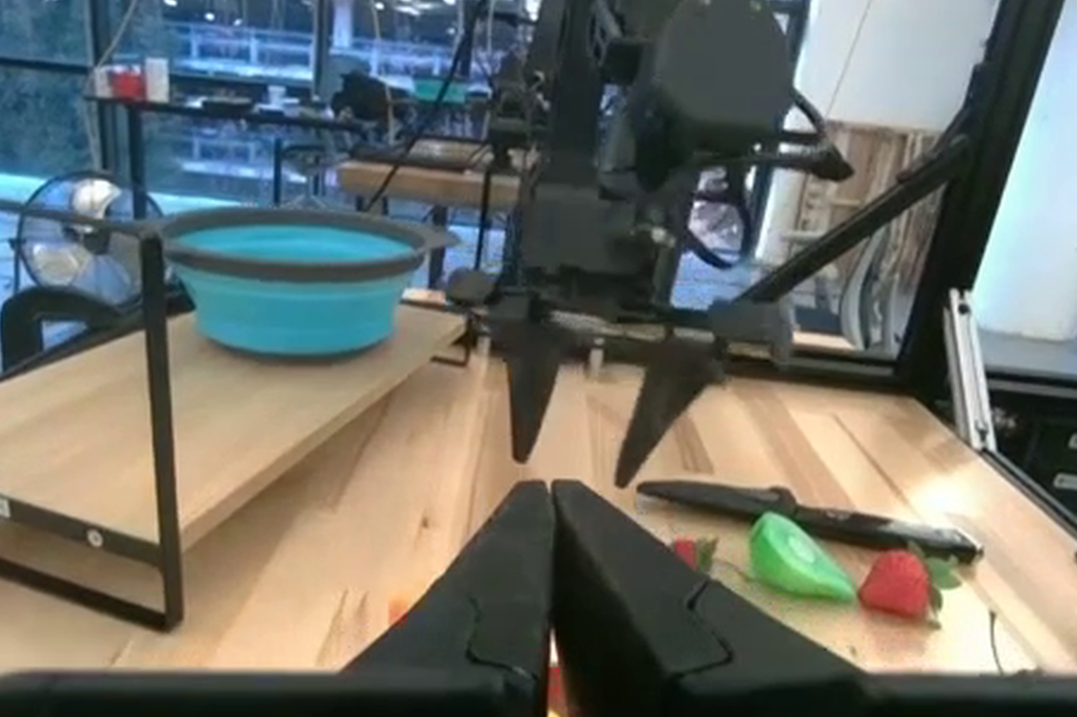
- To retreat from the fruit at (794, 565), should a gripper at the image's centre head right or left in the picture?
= left
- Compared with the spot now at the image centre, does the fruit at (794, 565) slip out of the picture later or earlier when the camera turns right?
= later
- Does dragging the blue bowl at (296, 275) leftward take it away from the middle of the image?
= yes
